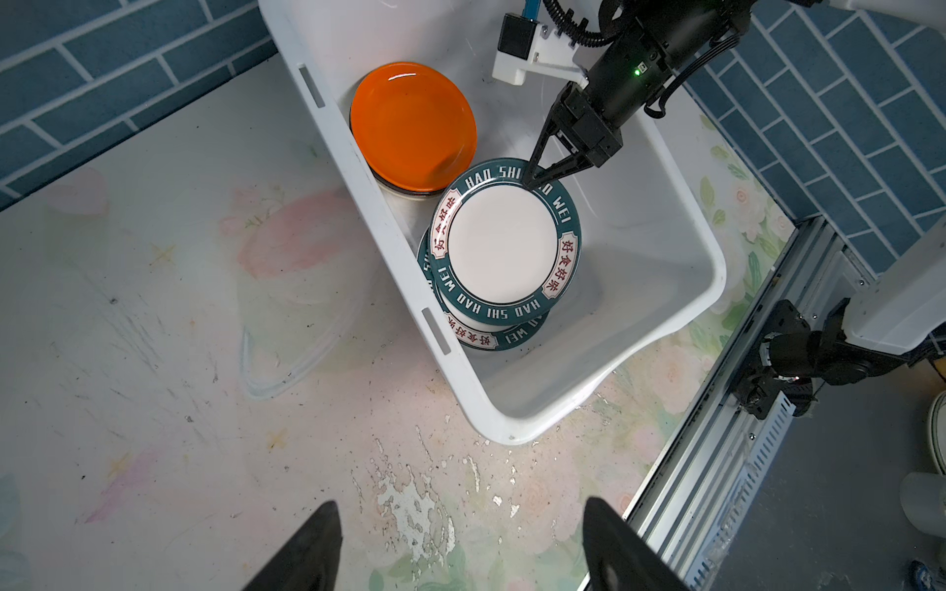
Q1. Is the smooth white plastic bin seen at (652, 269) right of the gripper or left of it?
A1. Right.

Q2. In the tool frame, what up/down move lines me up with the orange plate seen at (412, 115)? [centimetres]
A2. Up: 11.9 cm.

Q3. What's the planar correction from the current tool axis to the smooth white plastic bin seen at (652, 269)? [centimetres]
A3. Right: 24.0 cm, down: 3.9 cm.

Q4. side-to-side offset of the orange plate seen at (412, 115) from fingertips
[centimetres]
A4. Left: 5.4 cm.

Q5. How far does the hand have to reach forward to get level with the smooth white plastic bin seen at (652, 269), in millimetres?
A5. Approximately 324 mm.

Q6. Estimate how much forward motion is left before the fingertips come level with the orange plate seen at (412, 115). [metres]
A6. Approximately 0.415 m.

